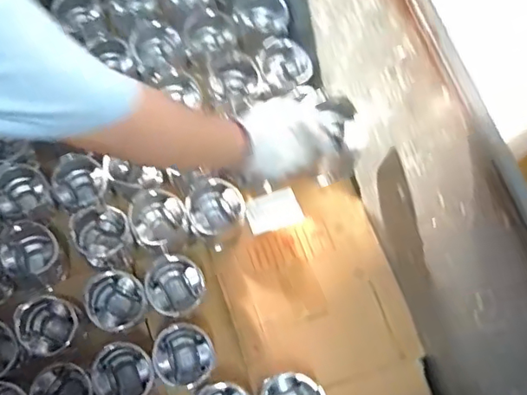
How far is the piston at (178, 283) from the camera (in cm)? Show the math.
Edge pixels: (174, 255), (174, 318)
Real span ≈ 9.9 cm
Span in the image = 318 − 255 = 63 px
Focal length ≈ 530 px
Depth = focal length × real span / span in the image = 530 × 9.9 / 63 = 83.3 cm
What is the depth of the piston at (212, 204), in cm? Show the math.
Edge pixels: (215, 177), (215, 239)
Real span ≈ 10.1 cm
Span in the image = 239 − 177 = 62 px
Depth = focal length × real span / span in the image = 530 × 10.1 / 62 = 86.3 cm
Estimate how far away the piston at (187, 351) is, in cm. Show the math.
Edge pixels: (184, 322), (184, 388)
Real span ≈ 9.9 cm
Span in the image = 388 − 322 = 66 px
Depth = focal length × real span / span in the image = 530 × 9.9 / 66 = 79.5 cm
